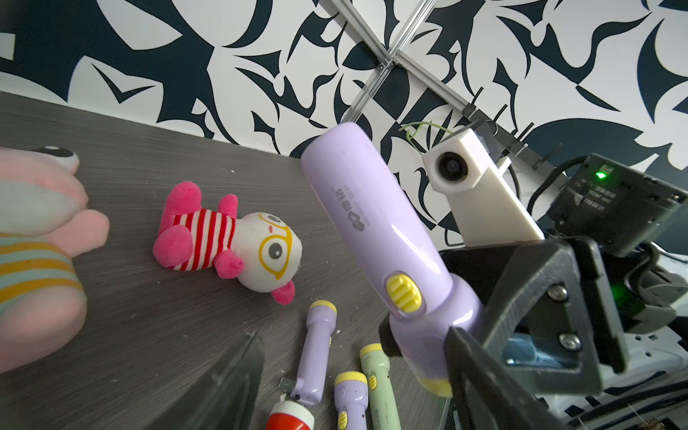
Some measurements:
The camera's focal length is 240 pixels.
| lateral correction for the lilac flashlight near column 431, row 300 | 3.4 cm to the right |
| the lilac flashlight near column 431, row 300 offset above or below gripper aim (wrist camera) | 0.9 cm up |
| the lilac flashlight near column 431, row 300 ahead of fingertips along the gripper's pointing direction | 1.1 cm |
